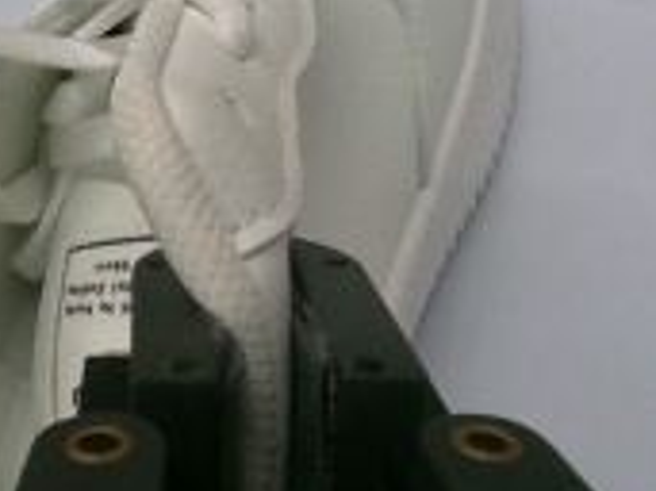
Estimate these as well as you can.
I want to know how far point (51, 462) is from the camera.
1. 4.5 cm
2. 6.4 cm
2. 6.4 cm
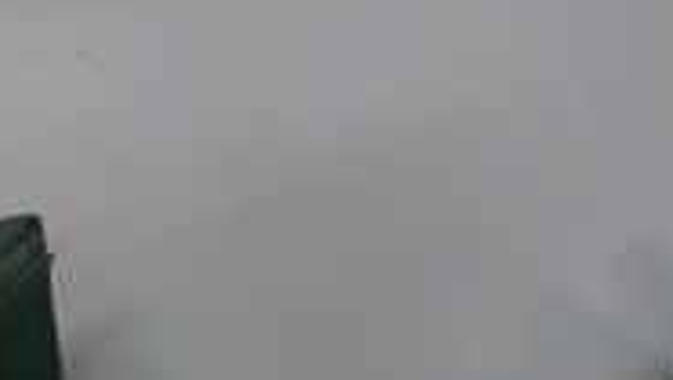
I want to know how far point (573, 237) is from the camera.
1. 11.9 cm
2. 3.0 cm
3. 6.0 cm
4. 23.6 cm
1. 11.9 cm
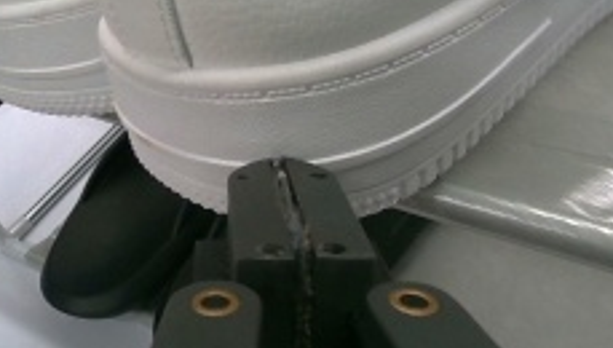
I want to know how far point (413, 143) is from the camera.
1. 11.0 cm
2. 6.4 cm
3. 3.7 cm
1. 11.0 cm
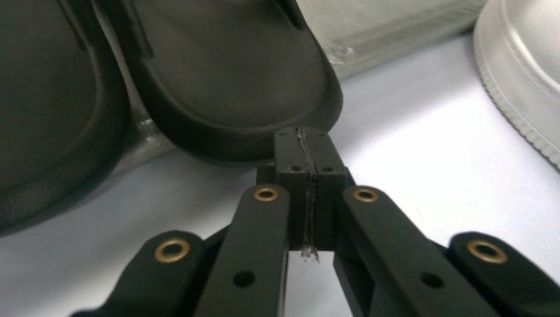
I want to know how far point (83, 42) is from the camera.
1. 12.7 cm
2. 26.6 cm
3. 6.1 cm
1. 12.7 cm
